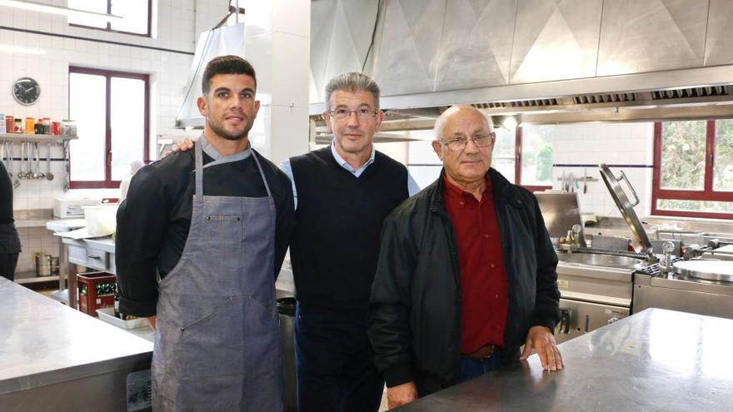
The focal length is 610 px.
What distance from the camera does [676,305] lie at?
10.3ft

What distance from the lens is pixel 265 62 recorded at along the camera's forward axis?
11.9 feet

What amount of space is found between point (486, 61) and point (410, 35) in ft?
2.44

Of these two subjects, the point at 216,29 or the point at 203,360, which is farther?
the point at 216,29

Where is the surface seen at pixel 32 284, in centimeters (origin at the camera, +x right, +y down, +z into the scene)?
(-422, 99, 771)

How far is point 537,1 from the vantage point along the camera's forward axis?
391 centimetres

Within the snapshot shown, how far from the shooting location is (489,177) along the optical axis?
1936 mm

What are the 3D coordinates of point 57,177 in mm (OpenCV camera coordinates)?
(-4068, -372, 8008)

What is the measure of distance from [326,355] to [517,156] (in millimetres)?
6686

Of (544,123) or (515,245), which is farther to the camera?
(544,123)

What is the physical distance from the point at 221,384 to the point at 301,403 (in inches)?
19.4

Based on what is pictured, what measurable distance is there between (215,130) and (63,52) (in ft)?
23.2

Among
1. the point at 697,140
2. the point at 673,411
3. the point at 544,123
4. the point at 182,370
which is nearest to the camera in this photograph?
the point at 673,411

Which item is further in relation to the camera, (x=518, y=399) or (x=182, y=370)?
(x=182, y=370)

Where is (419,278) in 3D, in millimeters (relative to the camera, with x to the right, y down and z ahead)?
(154, 212, 1778)

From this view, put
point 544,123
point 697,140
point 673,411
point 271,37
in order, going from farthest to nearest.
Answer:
point 697,140 > point 544,123 > point 271,37 > point 673,411

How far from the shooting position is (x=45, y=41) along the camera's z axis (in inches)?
302

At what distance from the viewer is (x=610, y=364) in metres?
1.64

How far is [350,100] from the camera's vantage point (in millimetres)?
2139

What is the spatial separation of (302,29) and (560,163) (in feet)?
15.9

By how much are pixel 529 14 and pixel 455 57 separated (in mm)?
588

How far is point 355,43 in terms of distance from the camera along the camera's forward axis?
4.98 m

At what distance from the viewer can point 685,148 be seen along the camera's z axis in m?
6.91
